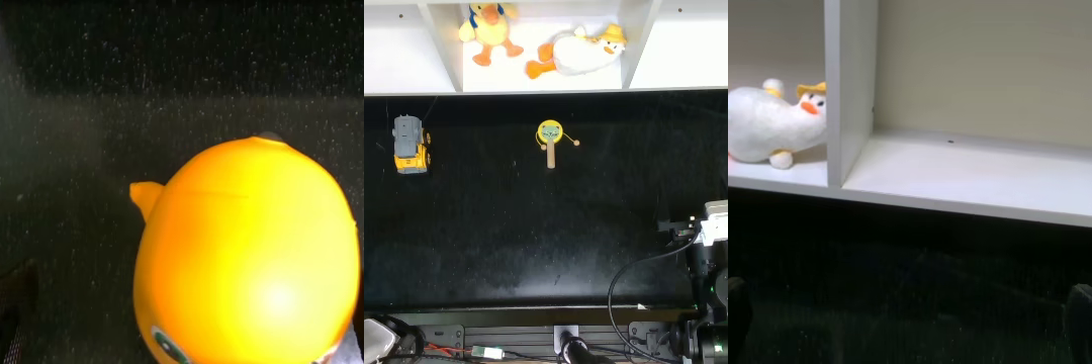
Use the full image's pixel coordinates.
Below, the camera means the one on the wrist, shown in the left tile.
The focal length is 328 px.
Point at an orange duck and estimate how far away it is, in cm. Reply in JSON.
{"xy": [250, 257], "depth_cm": 6.9}
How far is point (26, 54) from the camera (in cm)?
26.6
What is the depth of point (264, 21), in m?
0.251
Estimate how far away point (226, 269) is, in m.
0.069
